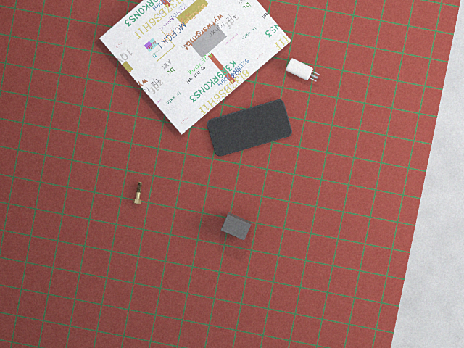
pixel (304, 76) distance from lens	2.36 m
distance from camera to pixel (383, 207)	2.40 m
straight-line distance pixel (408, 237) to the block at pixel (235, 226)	0.32 m
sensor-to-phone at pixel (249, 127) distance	2.39 m
